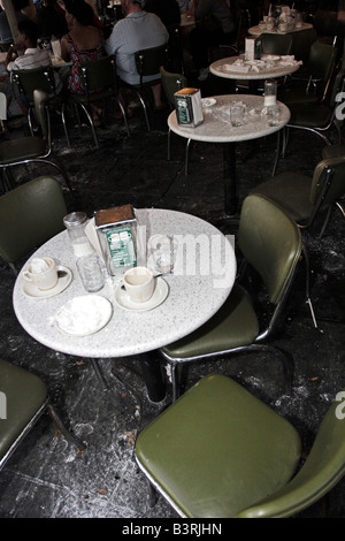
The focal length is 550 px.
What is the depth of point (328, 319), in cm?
214.9
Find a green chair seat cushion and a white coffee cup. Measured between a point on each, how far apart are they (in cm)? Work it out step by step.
Green chair seat cushion: at (217, 450), depth ≈ 138.0 cm
White coffee cup: at (139, 283), depth ≈ 145.2 cm
Gap in the image plane ≈ 46.3 cm
Depth gap = 145.2 - 138.0 = 7.2 cm
Straight-line distance = √(gap in the image plane² + depth gap²) = √(46.3² + 7.2²) = 46.9 cm
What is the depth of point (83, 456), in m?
1.780
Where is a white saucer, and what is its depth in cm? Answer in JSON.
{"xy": [84, 315], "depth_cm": 143.3}
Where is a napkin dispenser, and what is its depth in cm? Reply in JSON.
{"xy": [117, 237], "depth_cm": 147.5}
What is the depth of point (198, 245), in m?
1.650
